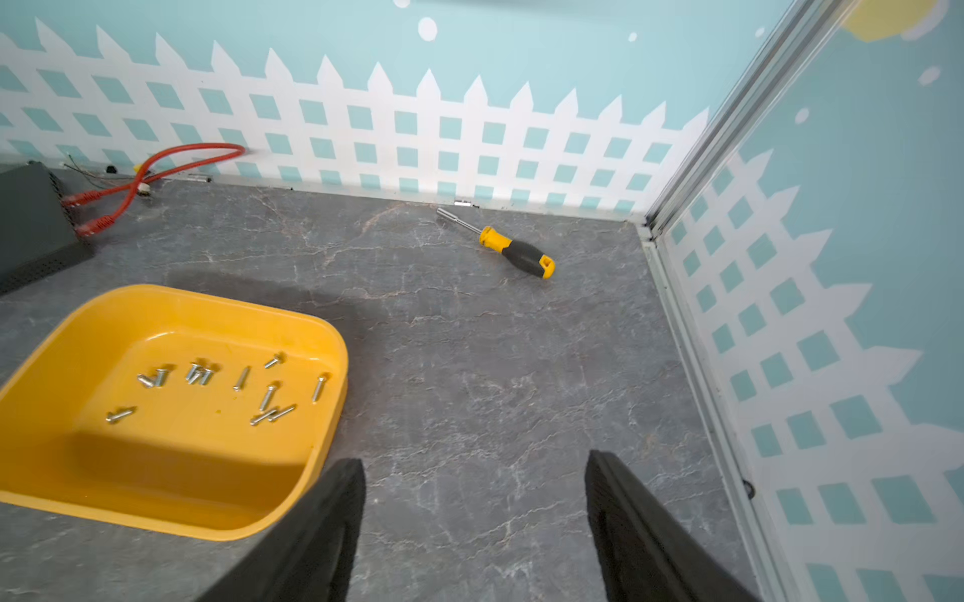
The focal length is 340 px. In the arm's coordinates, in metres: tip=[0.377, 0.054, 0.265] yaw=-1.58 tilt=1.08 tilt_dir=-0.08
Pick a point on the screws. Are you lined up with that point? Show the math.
Screws: at (242, 377)
Where the gripper would land if it went straight down: (442, 525)
Offset right in the picture ≈ -0.212 m
Offset up in the picture ≈ 0.116 m
Picture right, in the arm's axes = (cos(yaw), sin(yaw)) = (cos(-1.58), sin(-1.58)) = (-0.009, -1.000)
Picture up, in the arm's axes = (-sin(yaw), cos(yaw)) = (1.000, -0.009)
Move = offset right * picture right + offset up * picture up = -0.212 * (-0.009, -1.000) + 0.116 * (1.000, -0.009) = (0.118, 0.211) m
Goal = tip + move = (0.377, 0.054) + (0.118, 0.211) = (0.495, 0.265) m
Distance to move = sqrt(0.118^2 + 0.211^2) = 0.242 m
Lined up (within 0.02 m)? 0.242 >= 0.02, so no
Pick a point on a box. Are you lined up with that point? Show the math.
Box: at (156, 470)
Where the gripper would land if it went straight down: (442, 525)
Offset right in the picture ≈ -0.254 m
Offset up in the picture ≈ 0.035 m
Picture right, in the arm's axes = (cos(yaw), sin(yaw)) = (cos(-1.58), sin(-1.58)) = (-0.009, -1.000)
Picture up, in the arm's axes = (-sin(yaw), cos(yaw)) = (1.000, -0.009)
Move = offset right * picture right + offset up * picture up = -0.254 * (-0.009, -1.000) + 0.035 * (1.000, -0.009) = (0.037, 0.254) m
Goal = tip + move = (0.377, 0.054) + (0.037, 0.254) = (0.414, 0.308) m
Distance to move = sqrt(0.037^2 + 0.254^2) = 0.257 m
Lined up (within 0.02 m)? 0.257 >= 0.02, so no
